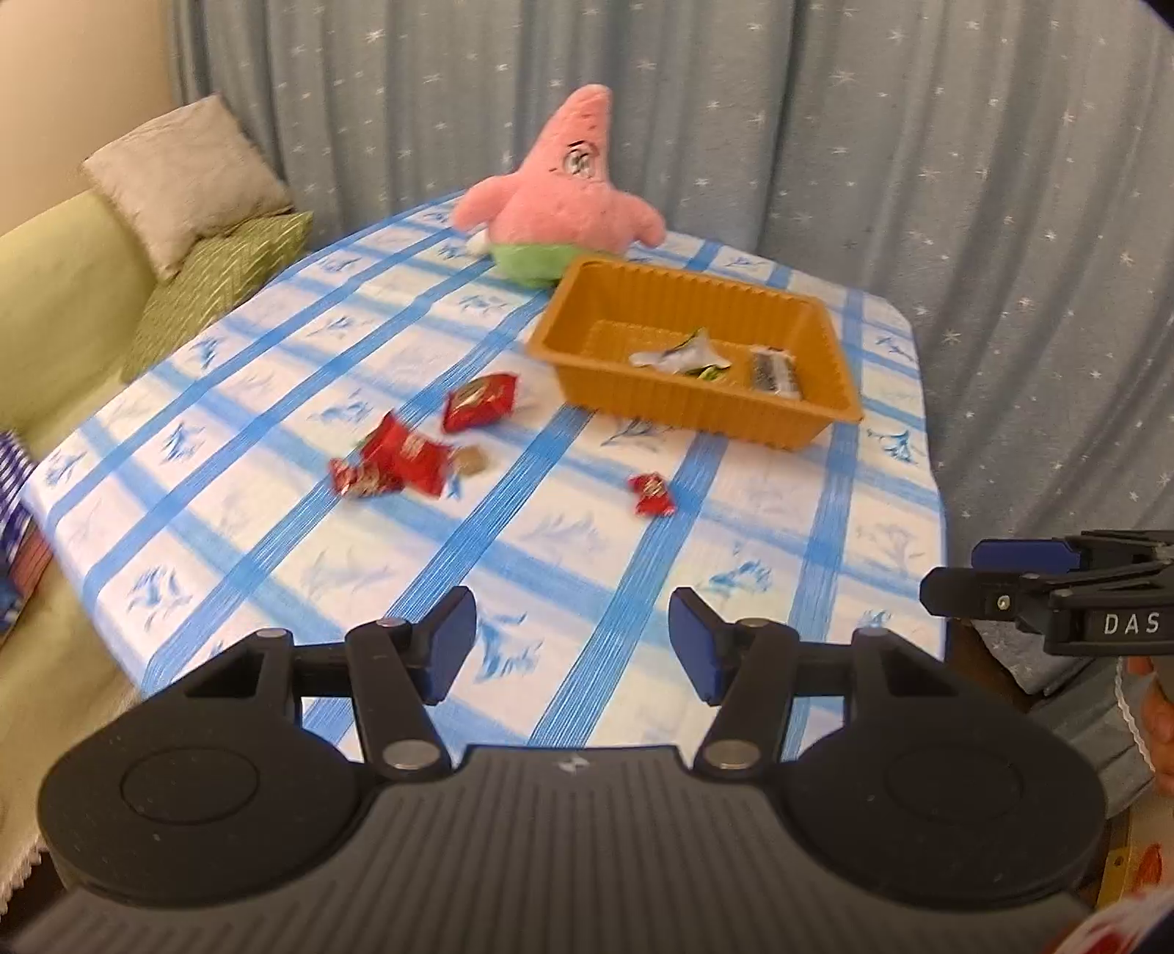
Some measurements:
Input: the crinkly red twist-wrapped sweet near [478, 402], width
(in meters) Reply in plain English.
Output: For the crinkly red twist-wrapped sweet near [478, 402], the width is 0.039 m.
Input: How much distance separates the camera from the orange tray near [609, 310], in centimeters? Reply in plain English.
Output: In camera coordinates, the orange tray near [609, 310] has a depth of 57.8 cm.
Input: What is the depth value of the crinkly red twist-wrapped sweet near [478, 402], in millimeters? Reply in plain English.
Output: The camera is separated from the crinkly red twist-wrapped sweet near [478, 402] by 435 mm.
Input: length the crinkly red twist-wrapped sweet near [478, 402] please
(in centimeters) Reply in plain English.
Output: From one end to the other, the crinkly red twist-wrapped sweet near [478, 402] is roughly 6.1 cm.
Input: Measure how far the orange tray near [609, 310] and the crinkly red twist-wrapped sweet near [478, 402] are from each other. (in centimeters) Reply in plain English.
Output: Measured in 3D, the distance from the orange tray near [609, 310] to the crinkly red twist-wrapped sweet near [478, 402] is 21.8 cm.
